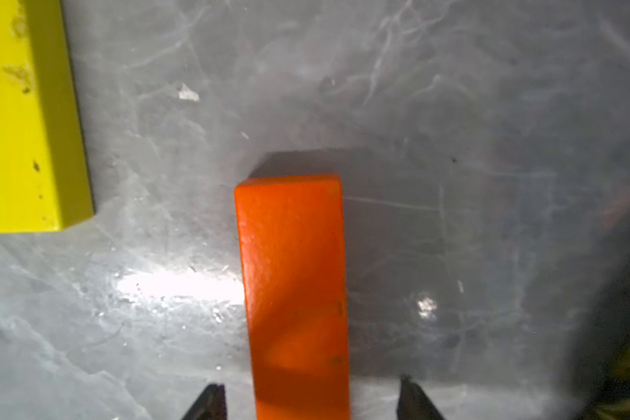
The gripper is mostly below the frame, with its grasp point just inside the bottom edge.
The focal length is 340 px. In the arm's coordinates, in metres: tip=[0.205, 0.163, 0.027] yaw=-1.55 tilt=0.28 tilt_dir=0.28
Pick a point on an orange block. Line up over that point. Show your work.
Orange block: at (294, 312)
Spot straight below the gripper: (298, 404)
Error right in the image ≈ 0.000 m
Error up in the image ≈ 0.026 m
Image right, in the arm's axes = (cos(yaw), sin(yaw)) = (cos(-1.55), sin(-1.55)) = (0.021, -1.000)
Image up, in the arm's axes = (-sin(yaw), cos(yaw)) = (1.000, 0.021)
Move = error right * image right + error up * image up = 0.000 * (0.021, -1.000) + 0.026 * (1.000, 0.021) = (0.026, 0.001) m
Target = tip + move = (0.205, 0.163) + (0.026, 0.001) = (0.231, 0.164) m
Distance to move = sqrt(0.026^2 + 0.001^2) = 0.026 m
Lined up to begin with (within 0.02 m)? 0.026 >= 0.02, so no
